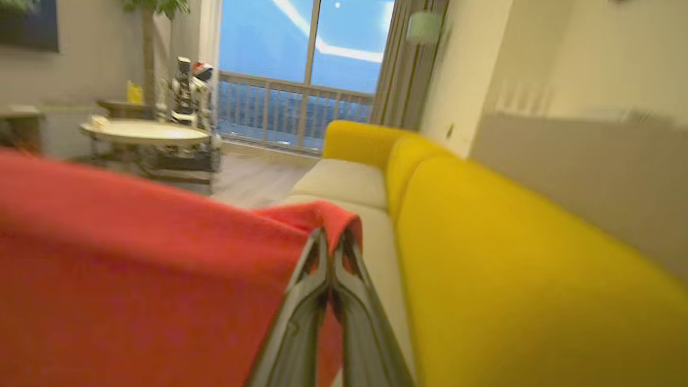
Query: Depth-wise, which is further back, pixel (521, 33) or pixel (281, 171)?
Result: pixel (281, 171)
Query: Depth-wise, which is further back, pixel (576, 34) or pixel (152, 112)?
Result: pixel (152, 112)
Query: Depth-wise, which is further back, pixel (600, 330) or pixel (529, 90)?
Result: pixel (529, 90)
